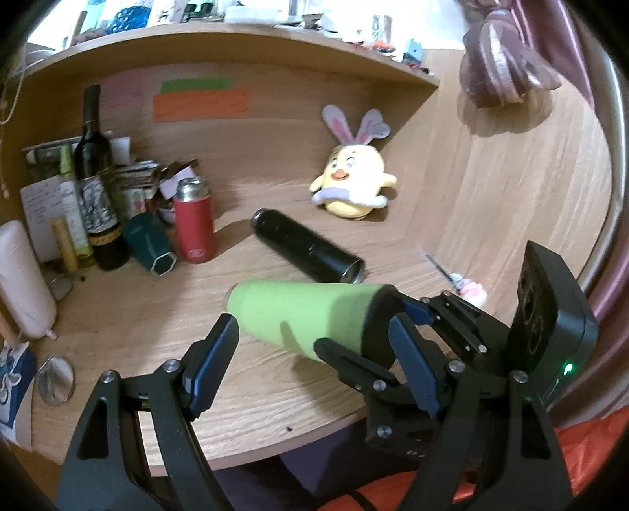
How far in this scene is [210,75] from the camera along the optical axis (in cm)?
35.9

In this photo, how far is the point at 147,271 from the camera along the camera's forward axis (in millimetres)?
318

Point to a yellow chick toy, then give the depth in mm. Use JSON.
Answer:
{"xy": [352, 185], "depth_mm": 500}

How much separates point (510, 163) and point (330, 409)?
44.0 centimetres

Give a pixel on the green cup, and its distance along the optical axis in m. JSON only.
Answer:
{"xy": [303, 320], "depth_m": 0.171}

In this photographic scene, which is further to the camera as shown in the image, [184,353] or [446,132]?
[446,132]

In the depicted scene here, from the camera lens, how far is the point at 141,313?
25.1 centimetres

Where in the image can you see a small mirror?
(55, 381)

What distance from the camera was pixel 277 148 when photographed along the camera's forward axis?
1.735ft

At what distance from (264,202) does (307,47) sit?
384 millimetres

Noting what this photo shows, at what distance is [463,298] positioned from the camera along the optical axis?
1.193 ft

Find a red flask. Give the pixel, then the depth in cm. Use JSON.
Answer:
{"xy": [195, 226], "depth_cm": 32.1}

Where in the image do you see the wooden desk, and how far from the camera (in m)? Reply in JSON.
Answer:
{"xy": [130, 315], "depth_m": 0.242}

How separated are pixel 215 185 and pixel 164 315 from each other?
1.131ft

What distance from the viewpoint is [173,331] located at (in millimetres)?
243

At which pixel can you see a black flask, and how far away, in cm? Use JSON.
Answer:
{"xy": [307, 248], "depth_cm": 34.8}

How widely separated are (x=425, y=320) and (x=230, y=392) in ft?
0.63

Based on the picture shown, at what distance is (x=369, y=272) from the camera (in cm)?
40.4

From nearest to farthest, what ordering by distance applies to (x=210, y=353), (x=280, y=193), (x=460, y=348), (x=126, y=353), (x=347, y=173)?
(x=210, y=353) < (x=460, y=348) < (x=126, y=353) < (x=347, y=173) < (x=280, y=193)

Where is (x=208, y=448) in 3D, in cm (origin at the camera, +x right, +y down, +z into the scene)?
(-9.2, 16.9, 14.3)

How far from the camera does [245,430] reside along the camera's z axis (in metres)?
0.17

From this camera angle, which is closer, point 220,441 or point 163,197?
point 220,441

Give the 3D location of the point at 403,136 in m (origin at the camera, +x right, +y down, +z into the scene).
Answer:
(0.205, -0.271, 0.483)
